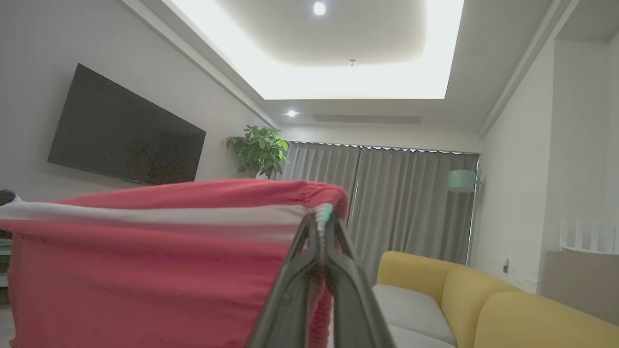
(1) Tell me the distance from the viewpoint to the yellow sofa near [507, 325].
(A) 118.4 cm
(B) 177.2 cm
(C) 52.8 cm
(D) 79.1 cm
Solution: D
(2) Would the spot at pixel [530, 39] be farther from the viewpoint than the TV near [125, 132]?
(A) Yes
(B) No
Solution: B
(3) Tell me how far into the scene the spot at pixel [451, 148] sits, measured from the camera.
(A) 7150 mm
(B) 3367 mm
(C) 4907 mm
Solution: B
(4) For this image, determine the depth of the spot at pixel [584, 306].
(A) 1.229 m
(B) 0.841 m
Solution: B
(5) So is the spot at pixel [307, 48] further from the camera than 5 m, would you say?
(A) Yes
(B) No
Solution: B
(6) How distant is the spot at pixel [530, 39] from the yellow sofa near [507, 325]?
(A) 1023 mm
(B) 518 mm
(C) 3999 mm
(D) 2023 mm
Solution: D
